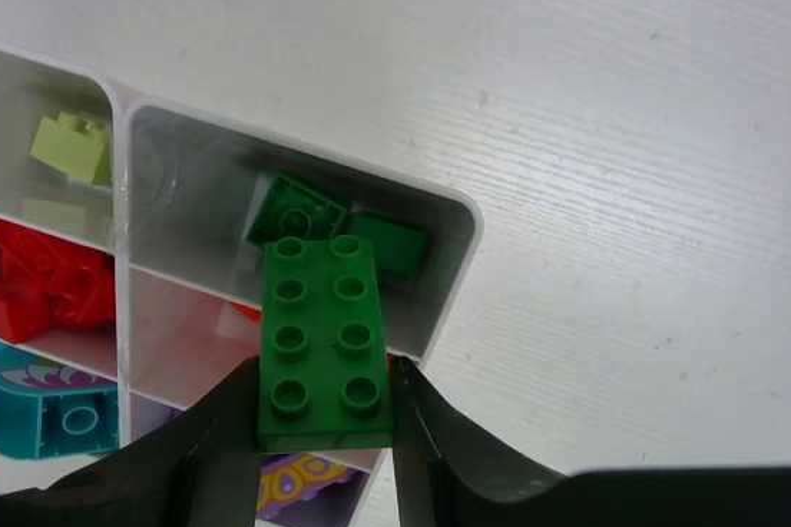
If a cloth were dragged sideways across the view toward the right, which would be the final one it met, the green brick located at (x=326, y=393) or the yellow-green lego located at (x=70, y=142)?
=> the green brick
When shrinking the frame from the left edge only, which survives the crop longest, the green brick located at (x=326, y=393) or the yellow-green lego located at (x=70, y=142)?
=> the green brick
